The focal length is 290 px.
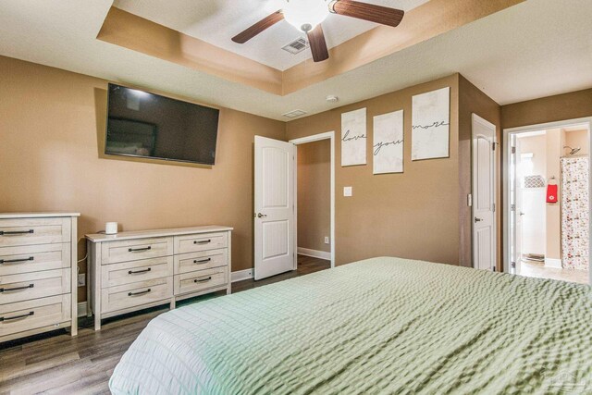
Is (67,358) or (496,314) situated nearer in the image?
(496,314)

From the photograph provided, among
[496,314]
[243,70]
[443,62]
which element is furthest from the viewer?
[243,70]

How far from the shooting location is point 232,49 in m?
2.83

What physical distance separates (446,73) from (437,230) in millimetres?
1532

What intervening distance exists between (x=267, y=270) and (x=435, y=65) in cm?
311

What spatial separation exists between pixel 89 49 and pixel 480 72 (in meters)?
3.47

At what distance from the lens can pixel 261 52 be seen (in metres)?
2.87

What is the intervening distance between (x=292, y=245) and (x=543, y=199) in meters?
4.34

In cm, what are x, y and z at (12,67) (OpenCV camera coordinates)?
(-241, -110, 244)

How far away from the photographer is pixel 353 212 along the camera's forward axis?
143 inches

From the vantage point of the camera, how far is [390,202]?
3.27 m

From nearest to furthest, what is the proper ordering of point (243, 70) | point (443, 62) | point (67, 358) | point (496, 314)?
point (496, 314) → point (67, 358) → point (443, 62) → point (243, 70)

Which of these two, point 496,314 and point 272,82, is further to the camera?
point 272,82

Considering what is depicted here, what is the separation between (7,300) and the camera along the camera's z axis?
2.08 m

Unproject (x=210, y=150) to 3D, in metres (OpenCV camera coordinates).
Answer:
(-1.06, -0.59, 3.58)

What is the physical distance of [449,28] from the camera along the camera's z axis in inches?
81.4

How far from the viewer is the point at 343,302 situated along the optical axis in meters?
1.21

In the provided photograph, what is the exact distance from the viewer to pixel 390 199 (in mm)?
3268

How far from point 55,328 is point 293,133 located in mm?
3514

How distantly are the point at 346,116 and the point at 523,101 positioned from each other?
221 centimetres

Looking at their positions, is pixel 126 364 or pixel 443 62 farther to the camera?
pixel 443 62

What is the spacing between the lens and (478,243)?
3135 mm

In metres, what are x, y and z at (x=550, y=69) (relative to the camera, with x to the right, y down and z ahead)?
(2.40, -1.20, 2.71)
